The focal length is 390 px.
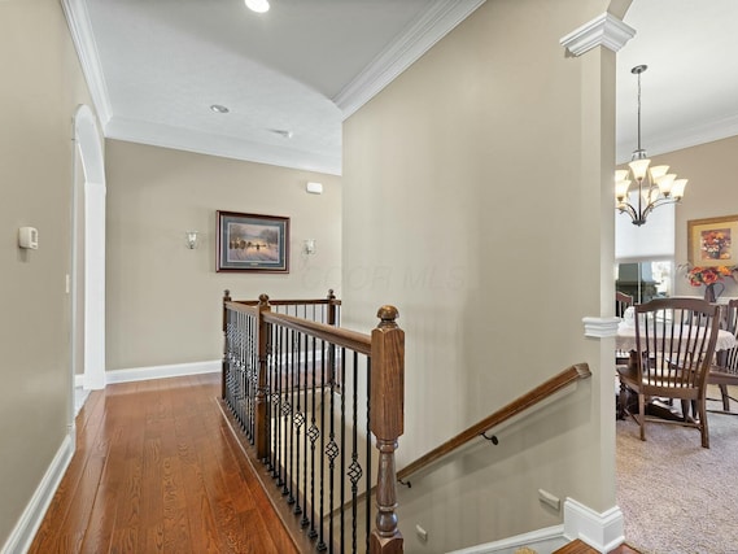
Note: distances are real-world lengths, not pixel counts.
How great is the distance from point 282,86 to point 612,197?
10.4 ft

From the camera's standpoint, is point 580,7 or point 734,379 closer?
point 580,7

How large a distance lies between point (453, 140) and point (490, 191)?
1.77ft

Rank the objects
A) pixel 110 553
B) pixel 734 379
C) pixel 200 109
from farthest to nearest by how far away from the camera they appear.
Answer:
pixel 200 109, pixel 734 379, pixel 110 553

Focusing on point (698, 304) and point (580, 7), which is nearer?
point (580, 7)

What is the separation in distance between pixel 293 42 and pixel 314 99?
3.18 feet

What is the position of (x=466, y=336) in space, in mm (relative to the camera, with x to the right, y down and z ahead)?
(631, 385, 2469)

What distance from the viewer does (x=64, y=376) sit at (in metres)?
2.61

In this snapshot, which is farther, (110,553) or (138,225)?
(138,225)

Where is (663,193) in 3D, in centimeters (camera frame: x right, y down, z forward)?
(286, -81, 364)

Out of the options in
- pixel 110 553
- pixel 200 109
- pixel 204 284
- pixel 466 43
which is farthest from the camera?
pixel 204 284

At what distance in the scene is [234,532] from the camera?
187 cm

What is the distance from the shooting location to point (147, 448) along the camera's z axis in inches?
110

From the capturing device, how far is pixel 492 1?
2.31 m

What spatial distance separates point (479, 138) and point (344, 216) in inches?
75.5

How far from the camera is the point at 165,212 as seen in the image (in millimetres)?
4956

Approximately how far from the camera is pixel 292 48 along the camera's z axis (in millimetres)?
3139

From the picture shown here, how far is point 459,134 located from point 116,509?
2.94m

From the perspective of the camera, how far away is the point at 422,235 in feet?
9.57

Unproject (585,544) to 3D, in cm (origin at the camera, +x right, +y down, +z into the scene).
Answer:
(95, 117, 165)

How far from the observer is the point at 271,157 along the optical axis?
18.2 feet

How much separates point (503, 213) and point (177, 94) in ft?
11.6

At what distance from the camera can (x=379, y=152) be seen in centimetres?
349
